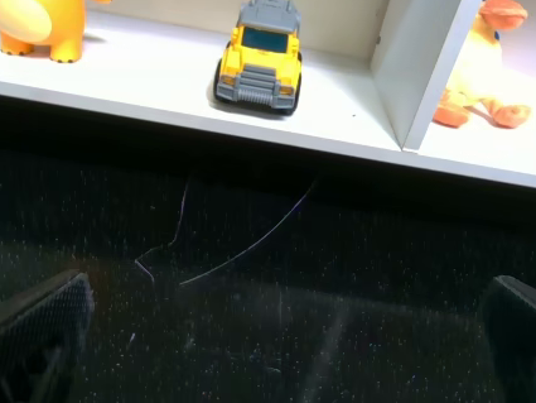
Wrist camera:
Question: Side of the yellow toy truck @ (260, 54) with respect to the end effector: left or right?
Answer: left

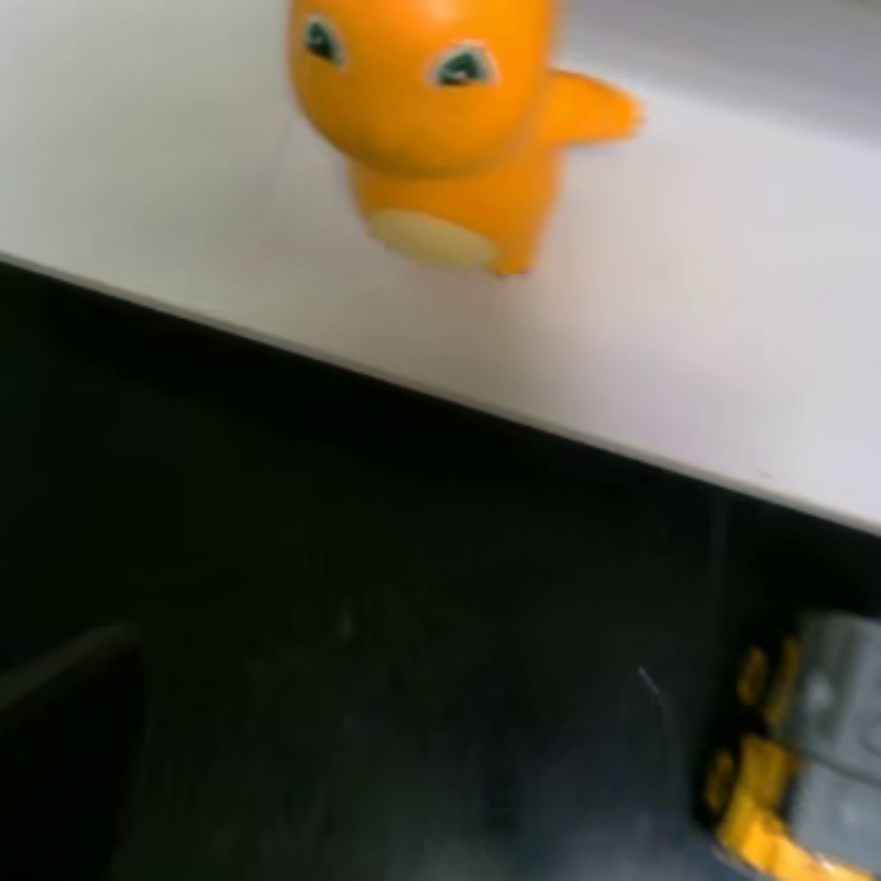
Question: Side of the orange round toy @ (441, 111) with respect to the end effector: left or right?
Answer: left

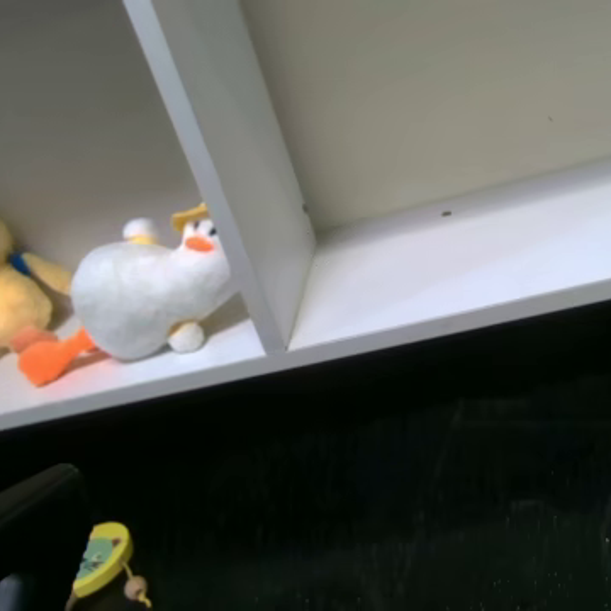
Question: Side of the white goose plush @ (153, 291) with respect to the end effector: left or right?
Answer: left

